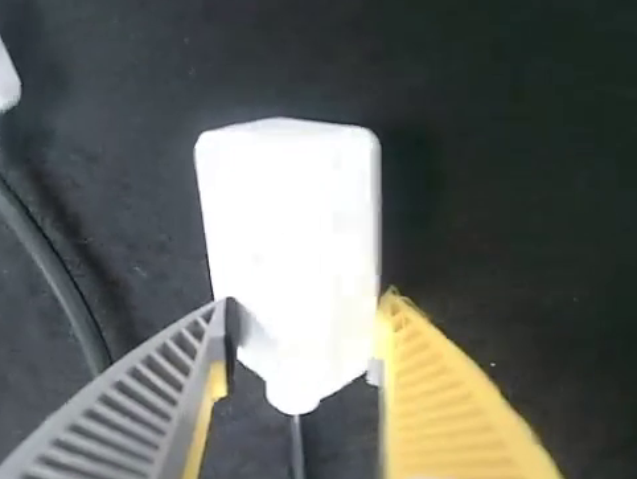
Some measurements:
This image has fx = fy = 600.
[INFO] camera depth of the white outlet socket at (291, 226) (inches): 5
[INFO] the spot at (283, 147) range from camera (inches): 5
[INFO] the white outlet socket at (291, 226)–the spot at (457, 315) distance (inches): 2
